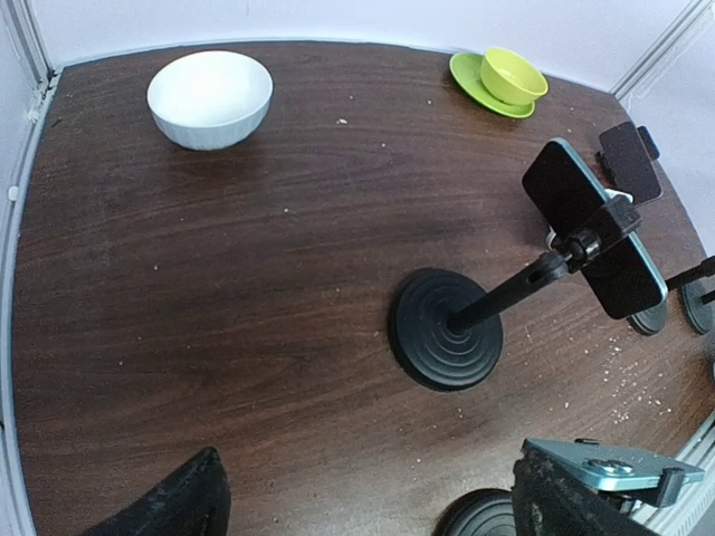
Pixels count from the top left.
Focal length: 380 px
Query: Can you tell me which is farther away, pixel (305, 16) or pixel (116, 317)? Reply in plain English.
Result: I'd go with pixel (305, 16).
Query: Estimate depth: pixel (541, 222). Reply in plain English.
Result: 435 mm, roughly.
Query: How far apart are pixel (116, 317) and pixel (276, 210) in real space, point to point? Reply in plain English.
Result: The distance is about 174 mm.
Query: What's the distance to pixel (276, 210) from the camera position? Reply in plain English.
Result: Close to 341 mm.
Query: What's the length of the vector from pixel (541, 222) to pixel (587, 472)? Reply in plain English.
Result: 352 mm
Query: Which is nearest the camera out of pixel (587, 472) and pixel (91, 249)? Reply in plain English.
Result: Pixel (587, 472) is closer to the camera.
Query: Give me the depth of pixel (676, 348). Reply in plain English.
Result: The depth is 434 mm.
